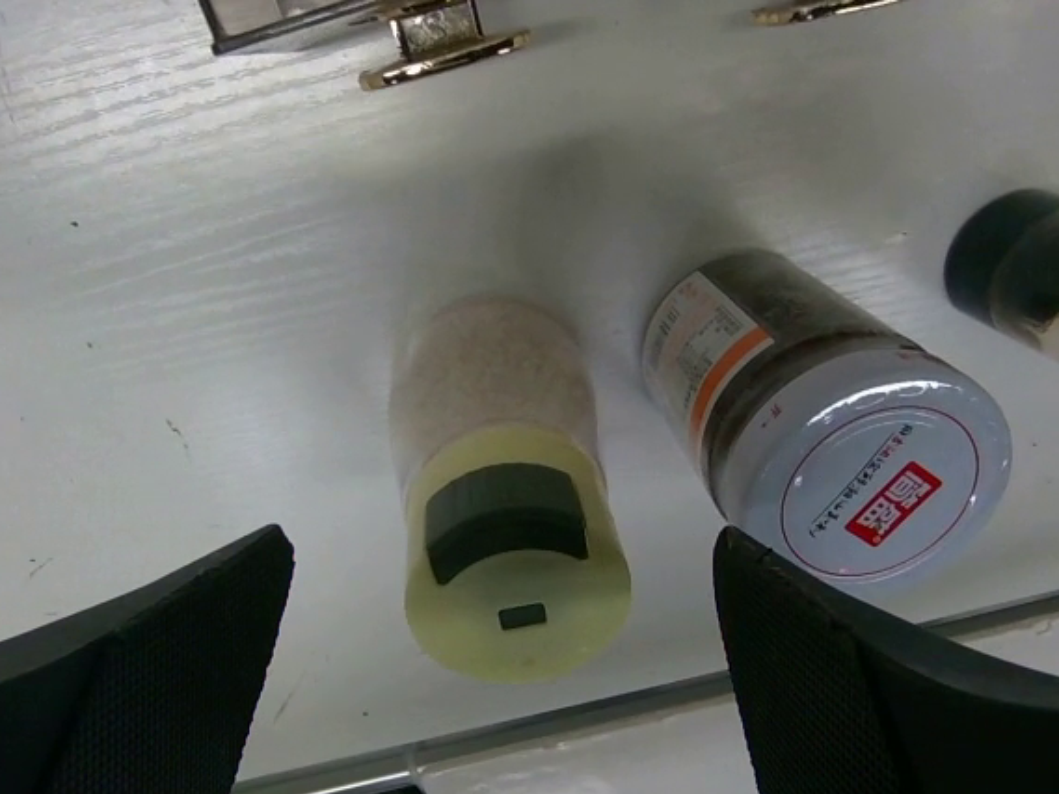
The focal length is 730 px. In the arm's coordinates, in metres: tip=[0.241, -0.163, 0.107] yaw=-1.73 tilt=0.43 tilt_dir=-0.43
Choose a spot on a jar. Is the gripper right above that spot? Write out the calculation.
Jar: pixel (853, 456)
Spot straight below the gripper: (497, 534)
Error right in the picture ~ 0.075 m
Error up in the picture ~ 0.013 m
Picture right, in the arm's axes = (cos(yaw), sin(yaw)) = (cos(-1.73), sin(-1.73)) = (-0.159, -0.987)
Picture up, in the arm's axes = (-sin(yaw), cos(yaw)) = (0.987, -0.159)
Move = error right * picture right + error up * picture up = 0.075 * (-0.159, -0.987) + 0.013 * (0.987, -0.159) = (0.001, -0.076) m
Goal = tip + move = (0.241, -0.163) + (0.001, -0.076) = (0.242, -0.239) m
Length of the move = sqrt(0.001**2 + (-0.076)**2) = 0.076 m
Lined up (within 0.02 m)? 0.076 >= 0.02, so no
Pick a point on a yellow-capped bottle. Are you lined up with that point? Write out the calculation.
Yellow-capped bottle: pixel (509, 540)
Spot straight below the gripper: (497, 534)
Error right in the picture ~ 0.001 m
Error up in the picture ~ 0.004 m
Picture right, in the arm's axes = (cos(yaw), sin(yaw)) = (cos(-1.73), sin(-1.73)) = (-0.159, -0.987)
Picture up, in the arm's axes = (-sin(yaw), cos(yaw)) = (0.987, -0.159)
Move = error right * picture right + error up * picture up = 0.001 * (-0.159, -0.987) + 0.004 * (0.987, -0.159) = (0.004, -0.002) m
Goal = tip + move = (0.241, -0.163) + (0.004, -0.002) = (0.245, -0.165) m
Length of the move = sqrt(0.004**2 + (-0.002)**2) = 0.004 m
Lined up (within 0.02 m)? 0.004 < 0.02, so yes
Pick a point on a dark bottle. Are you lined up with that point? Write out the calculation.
Dark bottle: pixel (1039, 259)
Spot straight below the gripper: (497, 534)
Error right in the picture ~ 0.160 m
Error up in the picture ~ 0.040 m
Picture right, in the arm's axes = (cos(yaw), sin(yaw)) = (cos(-1.73), sin(-1.73)) = (-0.159, -0.987)
Picture up, in the arm's axes = (-sin(yaw), cos(yaw)) = (0.987, -0.159)
Move = error right * picture right + error up * picture up = 0.160 * (-0.159, -0.987) + 0.040 * (0.987, -0.159) = (0.014, -0.164) m
Goal = tip + move = (0.241, -0.163) + (0.014, -0.164) = (0.255, -0.327) m
Length of the move = sqrt(0.014**2 + (-0.164)**2) = 0.165 m
Lined up (within 0.02 m)? 0.165 >= 0.02, so no
